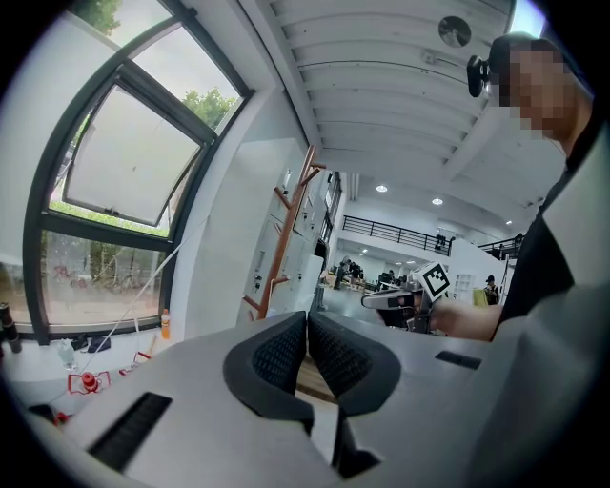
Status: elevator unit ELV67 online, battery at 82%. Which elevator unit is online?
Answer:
The elevator unit online is ELV67.
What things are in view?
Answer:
In view are a window, a brown coat rack, a person in a cap, a black-and-white marker, an orange bottle, a railing, ceiling lights and black gripper fingers.
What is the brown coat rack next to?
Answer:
The brown coat rack is next to the white lockers or cabinets.
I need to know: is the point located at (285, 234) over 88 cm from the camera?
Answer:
Nope
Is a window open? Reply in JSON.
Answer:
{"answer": true}
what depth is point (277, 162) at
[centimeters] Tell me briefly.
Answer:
Point (277, 162) appears at a camera distance of 70.9 cm.
